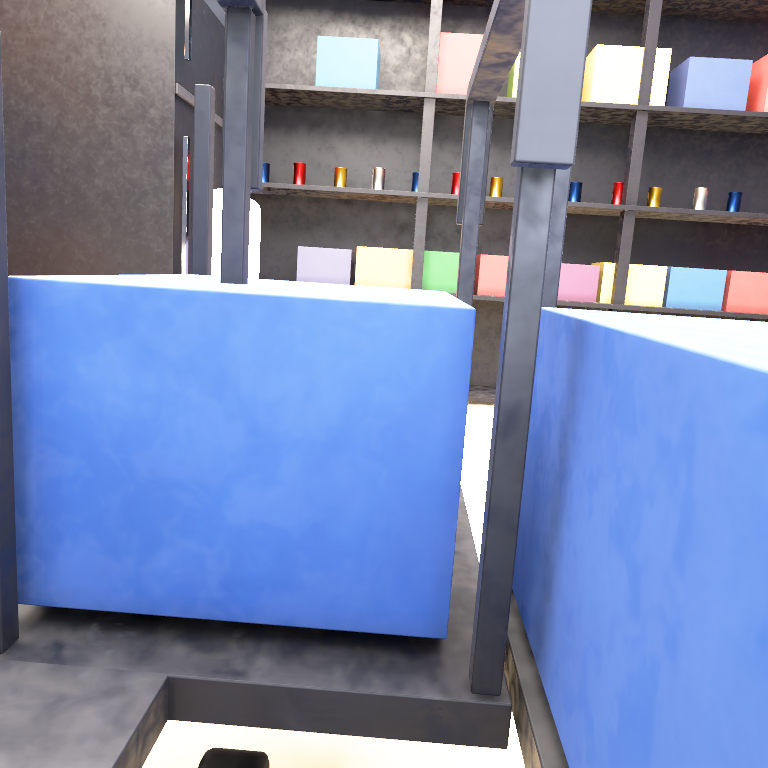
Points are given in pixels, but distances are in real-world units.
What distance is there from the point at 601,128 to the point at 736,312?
126.9 centimetres

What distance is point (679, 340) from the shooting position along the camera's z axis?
12.68 inches

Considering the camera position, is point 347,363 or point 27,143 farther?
point 27,143

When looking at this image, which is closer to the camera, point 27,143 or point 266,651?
point 266,651

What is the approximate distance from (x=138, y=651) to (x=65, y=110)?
280.0cm

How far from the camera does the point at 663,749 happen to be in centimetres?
28.3

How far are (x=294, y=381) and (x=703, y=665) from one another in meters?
0.353

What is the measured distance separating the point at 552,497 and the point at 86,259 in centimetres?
278.1

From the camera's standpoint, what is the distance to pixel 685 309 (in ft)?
11.636

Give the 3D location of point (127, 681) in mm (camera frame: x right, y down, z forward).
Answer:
(-198, 229, 509)

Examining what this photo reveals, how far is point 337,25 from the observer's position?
3.716 m

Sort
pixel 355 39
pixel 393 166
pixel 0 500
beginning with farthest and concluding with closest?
pixel 393 166
pixel 355 39
pixel 0 500

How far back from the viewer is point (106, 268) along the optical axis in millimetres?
2835

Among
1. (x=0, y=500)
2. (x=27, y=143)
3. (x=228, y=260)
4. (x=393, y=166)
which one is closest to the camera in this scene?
(x=0, y=500)

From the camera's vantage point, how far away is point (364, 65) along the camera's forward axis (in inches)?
136.74

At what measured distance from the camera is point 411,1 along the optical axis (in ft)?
12.016

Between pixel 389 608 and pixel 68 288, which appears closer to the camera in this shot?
pixel 68 288

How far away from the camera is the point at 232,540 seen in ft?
1.810

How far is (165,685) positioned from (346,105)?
12.017 ft

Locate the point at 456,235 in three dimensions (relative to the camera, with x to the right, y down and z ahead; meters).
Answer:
(0.426, -0.872, 3.881)

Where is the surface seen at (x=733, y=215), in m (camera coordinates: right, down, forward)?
(1.828, -0.882, 3.456)

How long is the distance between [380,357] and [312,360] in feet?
0.177

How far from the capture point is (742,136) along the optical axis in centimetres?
372.7
